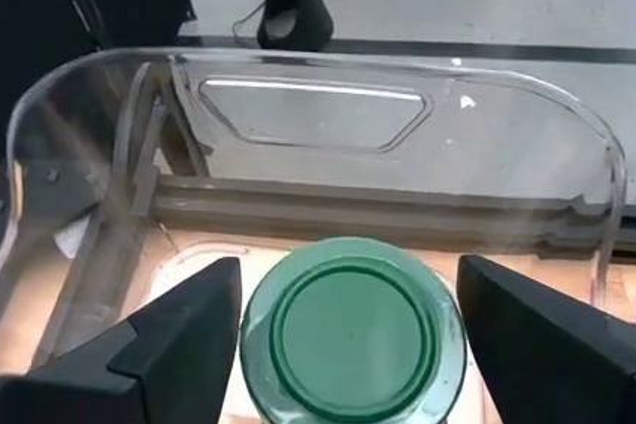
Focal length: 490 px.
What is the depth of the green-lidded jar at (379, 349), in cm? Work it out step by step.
Physical size ≈ 3.9 cm
Edges: (239, 349), (466, 349)
Size in pixels = 466 − 239 = 227 px
Depth = focal length × physical size ÷ size in pixels = 490 × 3.9 ÷ 227 = 8.4 cm
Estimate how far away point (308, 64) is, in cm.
15.1
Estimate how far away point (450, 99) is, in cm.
14.6
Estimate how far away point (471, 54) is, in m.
1.567
